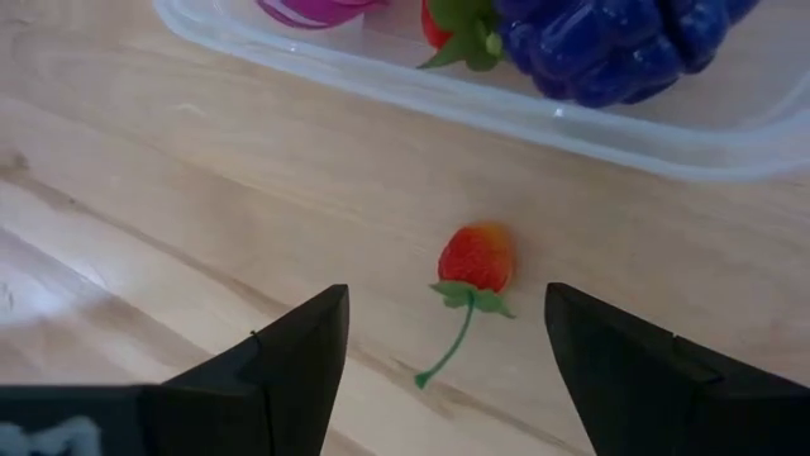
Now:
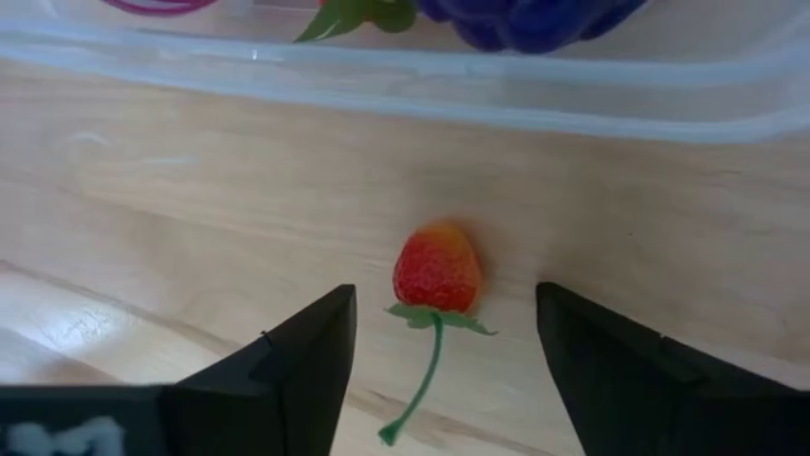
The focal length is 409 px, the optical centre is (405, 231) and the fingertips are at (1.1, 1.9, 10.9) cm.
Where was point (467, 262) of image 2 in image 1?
[504, 255]
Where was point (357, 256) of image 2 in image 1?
[406, 241]
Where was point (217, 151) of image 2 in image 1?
[301, 137]
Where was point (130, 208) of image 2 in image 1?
[210, 173]
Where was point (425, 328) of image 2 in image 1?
[457, 308]
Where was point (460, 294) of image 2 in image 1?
[494, 279]
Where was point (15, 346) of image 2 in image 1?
[67, 280]
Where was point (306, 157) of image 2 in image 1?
[379, 155]
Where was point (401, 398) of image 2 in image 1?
[421, 368]
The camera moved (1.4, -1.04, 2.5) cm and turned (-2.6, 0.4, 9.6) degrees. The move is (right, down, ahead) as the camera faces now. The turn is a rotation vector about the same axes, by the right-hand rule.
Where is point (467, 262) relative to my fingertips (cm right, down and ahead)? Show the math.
Same point in image 1: (504, 255)
Lens distortion: small
With the camera's turn undone = (504, 255) rotated by (2.6, -0.4, -9.6) degrees = (502, 220)
Shift in y = 220 − 262 = -42 px
Pixels from centre = 220 − 231 = -11 px
Depth = (focal length × move down − pixels from centre × move ahead) ÷ shift = (409 × (-1.04) − (-11) × 2.5) ÷ (-42) = (-425.36 − (-27.5)) ÷ (-42) = -397.86 ÷ (-42) = 9.5 cm
Right of the camera = (x − centre x) × depth ÷ focal length = (467 − 405) × 9.5 ÷ 409 = 1.4 cm
Down from the camera = (y − centre y) × depth ÷ focal length = (262 − 231) × 9.5 ÷ 409 = 0.7 cm
From the fingertips = (right, down, depth) − fingertips = (1.4, 0.7, 9.5) − (1.1, 1.9, 10.9) = (0.3, -1.2, -1.4) cm
Between the fingers? maybe
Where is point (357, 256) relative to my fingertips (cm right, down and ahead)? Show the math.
Same point in image 1: (406, 241)
Lens distortion: small
With the camera's turn undone = (406, 241) rotated by (2.6, -0.4, -9.6) degrees = (403, 222)
Shift in x = 403 − 357 = 46 px
Pixels from centre = 403 − 405 = -2 px
Depth = (focal length × move right − pixels from centre × move ahead) ÷ shift = (409 × 1.4 − (-2) × 2.5) ÷ 46 = (572.6 − (-5)) ÷ 46 = 577.6 ÷ 46 = 12.6 cm
Right of the camera = (x − centre x) × depth ÷ focal length = (357 − 405) × 12.6 ÷ 409 = -1.5 cm
Down from the camera = (y − centre y) × depth ÷ focal length = (256 − 231) × 12.6 ÷ 409 = 0.8 cm
From the fingertips = (right, down, depth) − fingertips = (-1.5, 0.8, 12.6) − (1.1, 1.9, 10.9) = (-2.6, -1.1, 1.7) cm
Between the fingers? no
